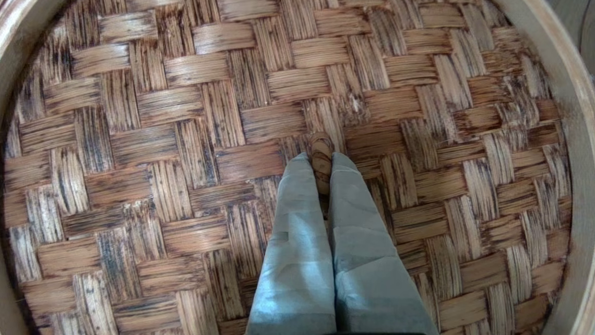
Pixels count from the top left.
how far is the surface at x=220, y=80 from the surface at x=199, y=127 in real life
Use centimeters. It comes to 2.1cm.
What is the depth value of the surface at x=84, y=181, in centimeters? About 12.9cm from the camera.
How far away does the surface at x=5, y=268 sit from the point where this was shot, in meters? Maybe 0.125m.
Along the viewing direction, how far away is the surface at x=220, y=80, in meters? 0.136m or so.
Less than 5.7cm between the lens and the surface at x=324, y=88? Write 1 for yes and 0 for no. 0
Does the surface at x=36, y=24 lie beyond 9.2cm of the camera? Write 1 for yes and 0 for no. 1
